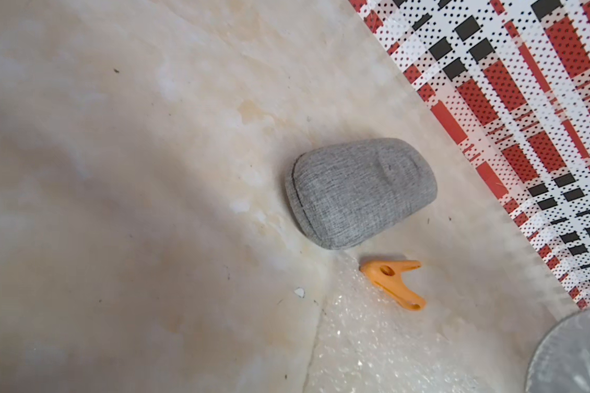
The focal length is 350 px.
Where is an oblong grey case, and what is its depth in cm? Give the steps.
Location: (362, 192)
Endpoints: (335, 144), (382, 230)
Span in pixels = √((382 − 335)² + (230 − 144)²) = 98 px
Physical span ≈ 5.7 cm
Distance = focal length × physical span / span in pixels = 350 × 5.7 / 98 = 20.4 cm
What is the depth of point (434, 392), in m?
0.252
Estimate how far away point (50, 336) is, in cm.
12.2
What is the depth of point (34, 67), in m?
0.148
